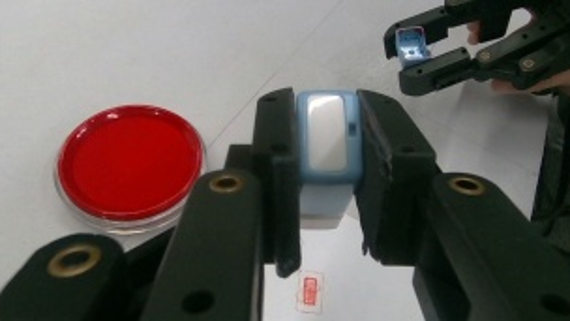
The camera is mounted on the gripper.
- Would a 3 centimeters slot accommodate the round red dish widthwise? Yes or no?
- no
